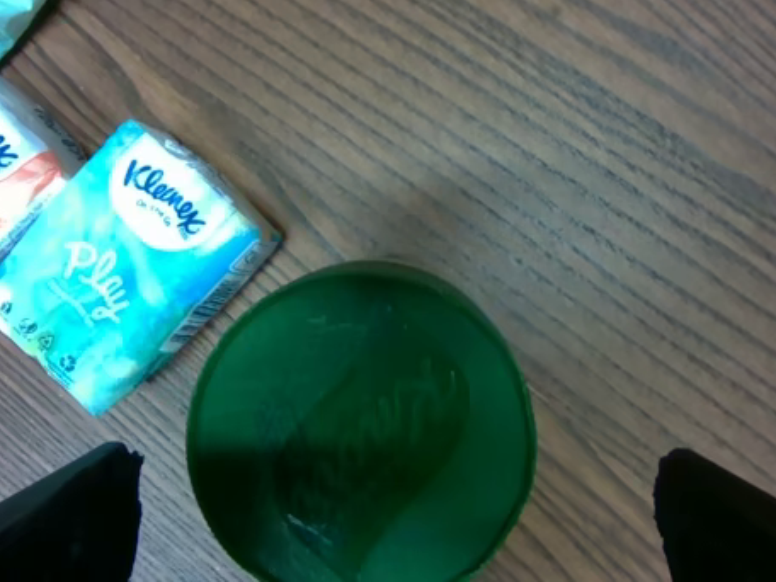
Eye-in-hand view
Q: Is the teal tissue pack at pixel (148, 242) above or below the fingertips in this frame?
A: In the frame, the teal tissue pack at pixel (148, 242) is above the fingertips.
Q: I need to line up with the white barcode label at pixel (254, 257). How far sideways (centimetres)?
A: I'd say 4.8 centimetres to the left.
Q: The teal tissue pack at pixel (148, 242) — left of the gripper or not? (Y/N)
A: Y
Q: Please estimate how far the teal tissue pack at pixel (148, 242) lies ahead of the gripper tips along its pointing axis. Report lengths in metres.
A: 0.076 metres or so.
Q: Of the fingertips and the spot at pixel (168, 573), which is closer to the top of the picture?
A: The fingertips are closer to the top edge than the spot at pixel (168, 573).
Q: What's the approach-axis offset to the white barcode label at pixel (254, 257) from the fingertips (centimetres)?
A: I'd say 8.4 centimetres.
